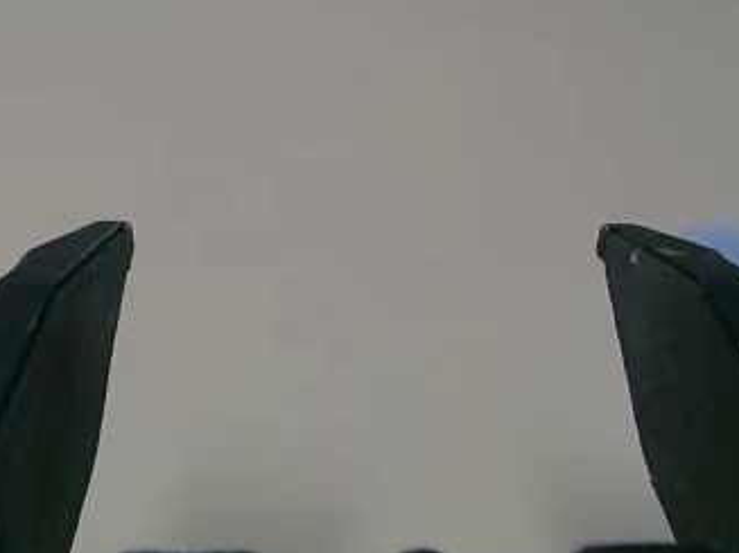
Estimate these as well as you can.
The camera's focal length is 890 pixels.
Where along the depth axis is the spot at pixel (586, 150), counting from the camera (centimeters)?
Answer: 32.3 centimeters
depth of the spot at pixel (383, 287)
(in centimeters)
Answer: 25.6 centimeters
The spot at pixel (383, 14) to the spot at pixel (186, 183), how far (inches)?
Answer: 6.0 inches
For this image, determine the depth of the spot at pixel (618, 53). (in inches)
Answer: 15.1 inches
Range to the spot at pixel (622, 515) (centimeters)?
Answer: 20.9 centimeters
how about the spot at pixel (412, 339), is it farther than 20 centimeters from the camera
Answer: yes
